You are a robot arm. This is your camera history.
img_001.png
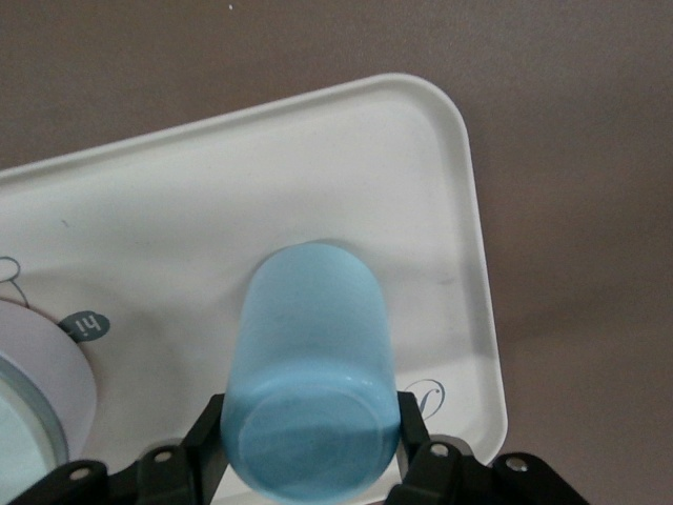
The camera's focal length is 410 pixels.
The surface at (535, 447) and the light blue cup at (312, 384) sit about 0.194 m from each other.
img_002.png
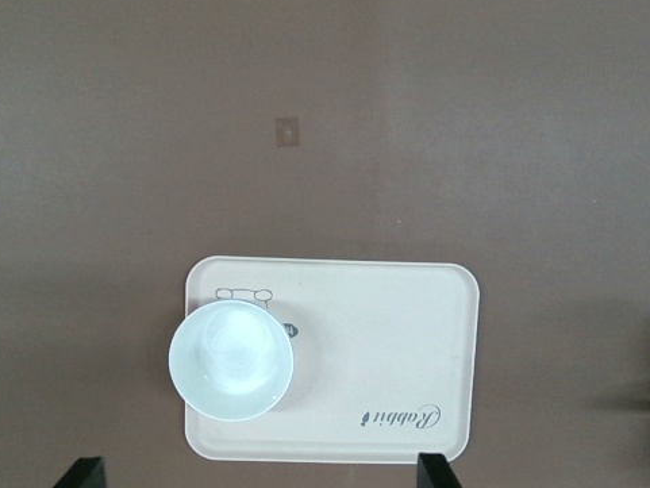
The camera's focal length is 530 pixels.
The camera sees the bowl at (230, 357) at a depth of 0.534 m.
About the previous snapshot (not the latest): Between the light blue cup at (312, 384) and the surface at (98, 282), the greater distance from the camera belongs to the surface at (98, 282).
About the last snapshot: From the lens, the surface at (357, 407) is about 0.563 m away.
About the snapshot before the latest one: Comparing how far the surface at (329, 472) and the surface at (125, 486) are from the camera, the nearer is the surface at (125, 486).
